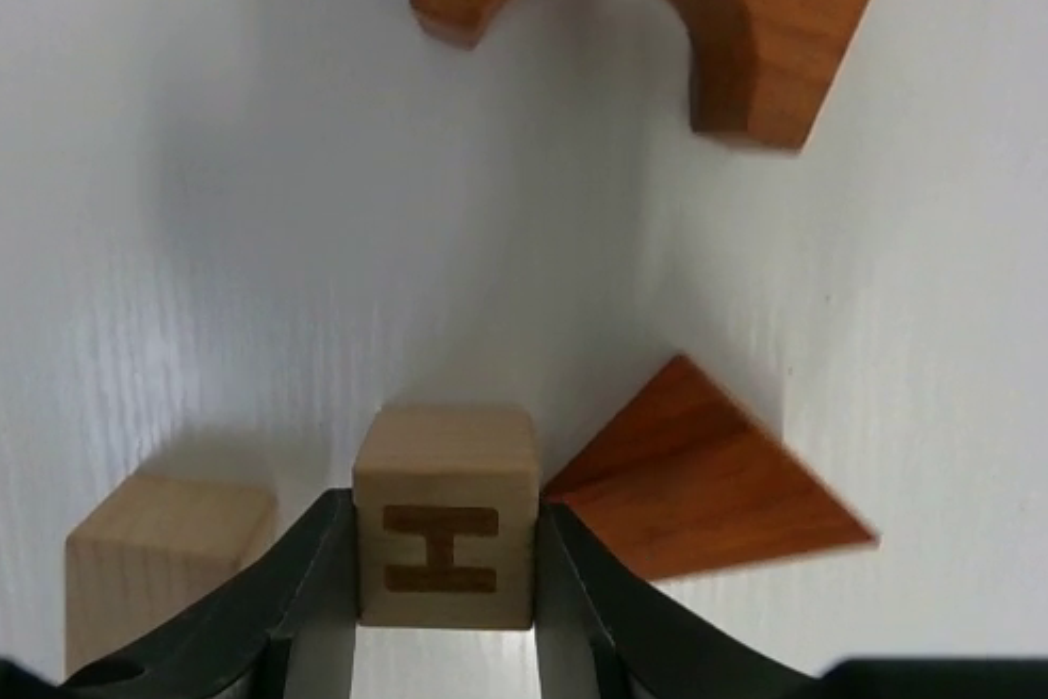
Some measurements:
[request] Quick check: width of the lettered cube located at (444, 476) in mm? Leave out the unit.
[reply] 28
[request] Estimate the physical length of the lettered cube located at (444, 476) from the picture. (Unit: mm) Leave out the unit.
[reply] 40
